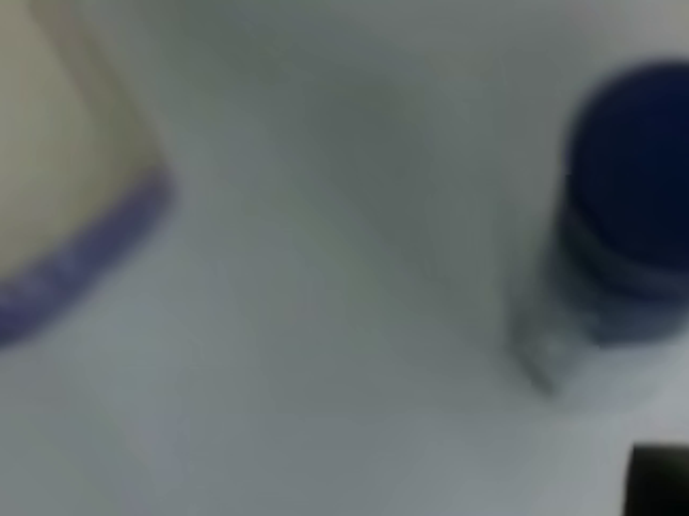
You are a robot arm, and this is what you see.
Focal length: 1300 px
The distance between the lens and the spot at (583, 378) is 41.2 centimetres.
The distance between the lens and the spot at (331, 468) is 44.1 centimetres.
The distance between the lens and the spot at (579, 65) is 47.3 centimetres.
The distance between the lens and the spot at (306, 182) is 46.9 centimetres.
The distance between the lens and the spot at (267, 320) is 45.7 centimetres.
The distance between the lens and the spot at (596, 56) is 47.3 centimetres.
